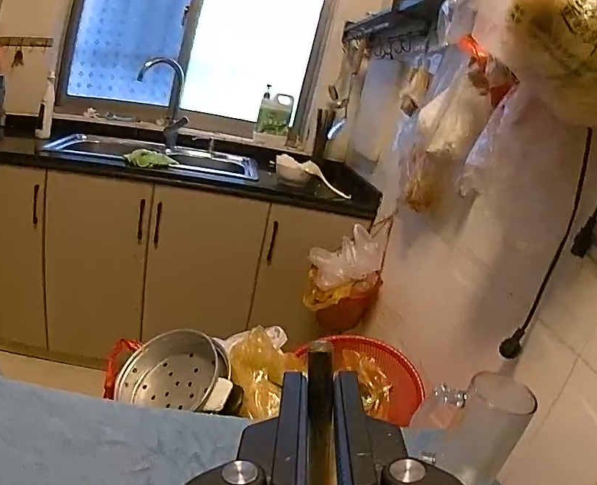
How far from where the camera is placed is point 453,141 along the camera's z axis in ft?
2.797

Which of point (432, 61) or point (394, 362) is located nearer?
point (394, 362)

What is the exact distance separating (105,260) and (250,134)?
0.855 m

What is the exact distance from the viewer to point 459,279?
89.7cm

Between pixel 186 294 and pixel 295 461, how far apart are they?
4.706ft

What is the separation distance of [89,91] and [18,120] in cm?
35.3

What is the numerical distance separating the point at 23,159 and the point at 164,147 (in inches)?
21.38

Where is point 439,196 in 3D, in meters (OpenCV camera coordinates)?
(0.334, -0.112, 1.033)

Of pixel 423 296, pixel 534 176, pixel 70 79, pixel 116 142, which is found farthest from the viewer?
pixel 70 79

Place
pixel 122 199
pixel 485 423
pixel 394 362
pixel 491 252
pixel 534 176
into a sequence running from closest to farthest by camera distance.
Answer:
pixel 485 423 < pixel 534 176 < pixel 491 252 < pixel 394 362 < pixel 122 199

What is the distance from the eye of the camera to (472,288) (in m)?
0.841

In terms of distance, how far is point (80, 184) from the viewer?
1.284 meters

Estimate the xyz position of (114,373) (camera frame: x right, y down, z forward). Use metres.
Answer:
(-0.372, 0.257, 0.824)

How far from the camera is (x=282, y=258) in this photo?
1.455m

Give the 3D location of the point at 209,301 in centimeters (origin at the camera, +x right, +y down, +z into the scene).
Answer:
(-29.8, 19.4, 147.5)

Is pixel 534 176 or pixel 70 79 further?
pixel 70 79

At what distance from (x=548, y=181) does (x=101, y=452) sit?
0.682 m

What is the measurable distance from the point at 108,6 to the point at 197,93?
0.609 meters

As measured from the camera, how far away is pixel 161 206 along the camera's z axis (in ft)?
4.417

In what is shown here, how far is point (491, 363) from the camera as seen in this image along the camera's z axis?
73.2 cm

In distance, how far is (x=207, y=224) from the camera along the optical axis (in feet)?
4.550

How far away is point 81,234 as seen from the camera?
133.8cm

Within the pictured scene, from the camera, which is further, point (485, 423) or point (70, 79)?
point (70, 79)
